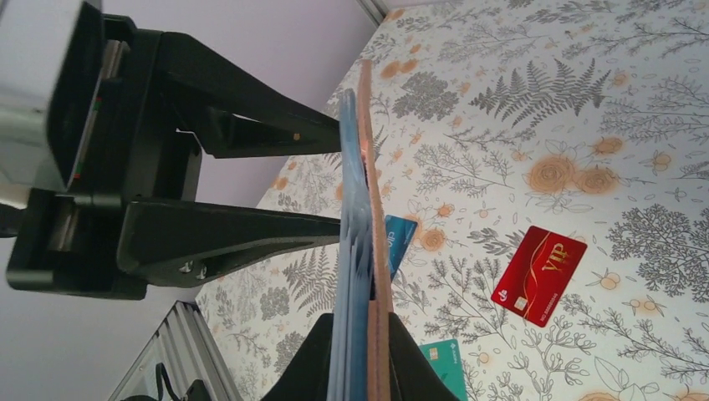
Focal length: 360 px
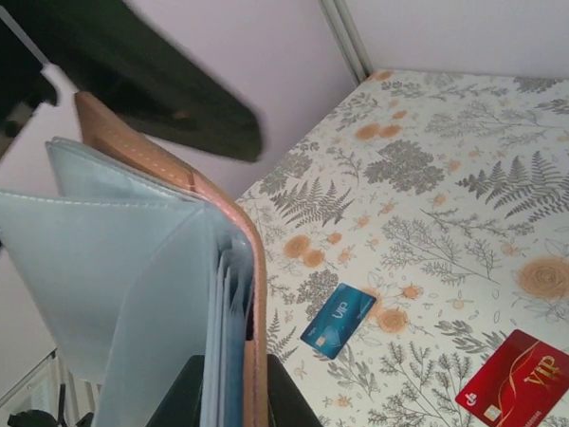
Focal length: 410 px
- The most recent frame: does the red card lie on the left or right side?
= right
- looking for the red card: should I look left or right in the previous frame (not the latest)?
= right
